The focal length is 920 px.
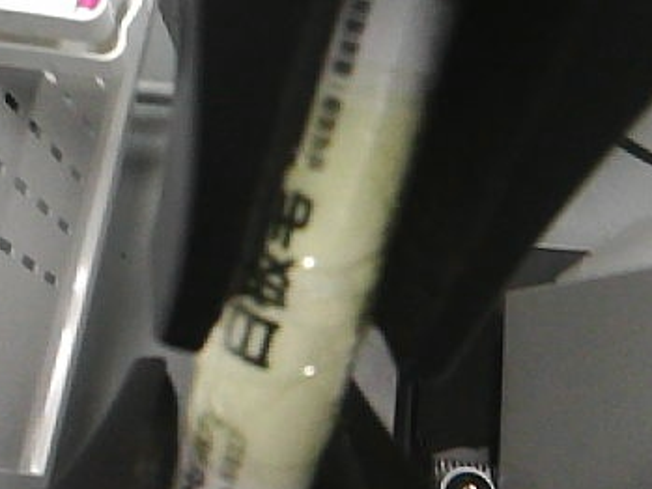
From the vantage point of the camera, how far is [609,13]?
7.3 cm

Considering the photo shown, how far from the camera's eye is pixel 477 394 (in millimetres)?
966

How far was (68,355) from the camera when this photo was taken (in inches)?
25.93

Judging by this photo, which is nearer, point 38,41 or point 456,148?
point 456,148

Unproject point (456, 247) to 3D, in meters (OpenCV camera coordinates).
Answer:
(0.012, 0.000, 0.087)

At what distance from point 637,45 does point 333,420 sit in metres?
0.047

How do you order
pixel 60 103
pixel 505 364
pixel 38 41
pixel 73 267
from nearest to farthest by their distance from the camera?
pixel 38 41 → pixel 60 103 → pixel 73 267 → pixel 505 364

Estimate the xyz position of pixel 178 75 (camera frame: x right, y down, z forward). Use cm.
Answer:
(-1.3, -1.5, 7.9)

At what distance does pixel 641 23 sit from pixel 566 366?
751 mm

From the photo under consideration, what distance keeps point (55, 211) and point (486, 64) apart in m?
0.577

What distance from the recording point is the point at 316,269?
90 millimetres

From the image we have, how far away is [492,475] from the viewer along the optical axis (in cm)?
93.1

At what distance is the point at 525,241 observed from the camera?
87 millimetres

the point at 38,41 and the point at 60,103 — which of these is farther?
the point at 60,103

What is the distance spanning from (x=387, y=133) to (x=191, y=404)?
0.037 m

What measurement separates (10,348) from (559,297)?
48.2cm

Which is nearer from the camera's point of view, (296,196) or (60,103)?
(296,196)

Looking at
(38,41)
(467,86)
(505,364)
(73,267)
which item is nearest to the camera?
(467,86)

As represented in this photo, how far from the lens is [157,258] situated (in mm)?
94

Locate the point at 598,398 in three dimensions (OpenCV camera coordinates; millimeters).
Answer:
(201, 113, 723)

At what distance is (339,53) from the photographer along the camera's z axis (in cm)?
8.5

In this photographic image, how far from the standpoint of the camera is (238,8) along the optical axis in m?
0.069
